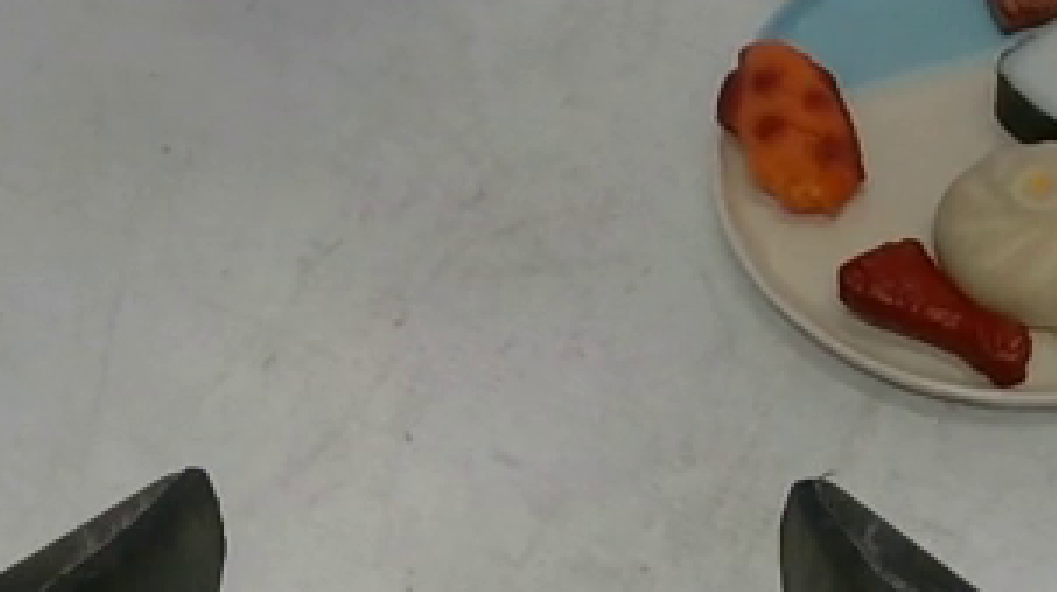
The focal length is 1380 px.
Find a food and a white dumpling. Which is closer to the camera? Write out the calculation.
Food: at (782, 103), depth ≈ 46.5 cm
White dumpling: at (1037, 225), depth ≈ 40.0 cm
Comparison: 40.0 < 46.5
Closer to the camera: white dumpling
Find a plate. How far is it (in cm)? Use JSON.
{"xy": [890, 22], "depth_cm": 50.1}
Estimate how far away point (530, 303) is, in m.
0.483
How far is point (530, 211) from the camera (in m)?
0.504
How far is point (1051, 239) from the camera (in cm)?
39.8
